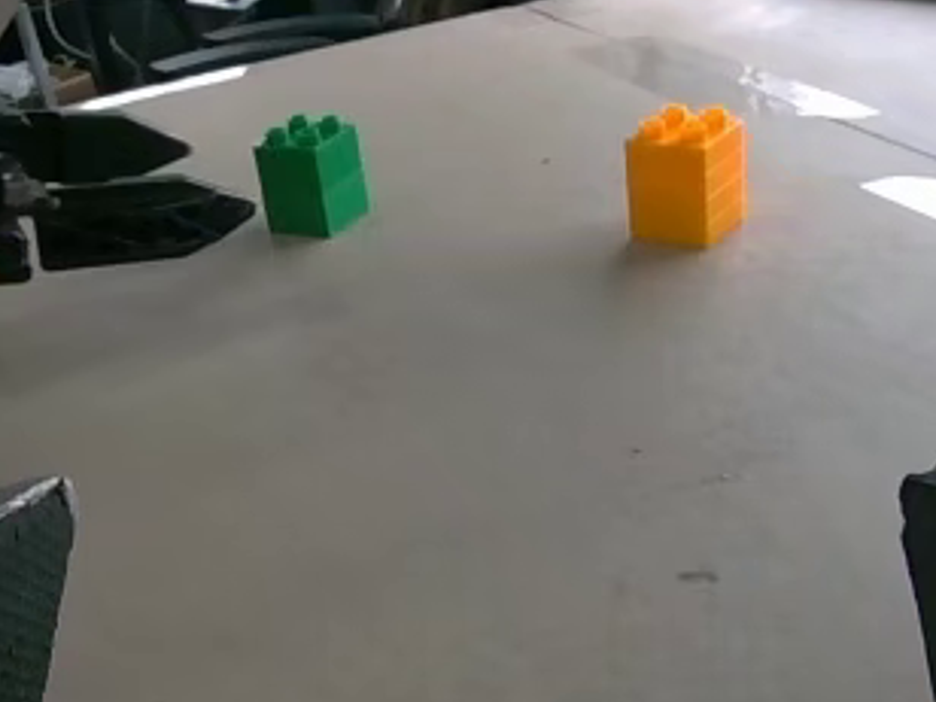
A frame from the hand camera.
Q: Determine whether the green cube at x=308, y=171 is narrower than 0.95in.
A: Nope
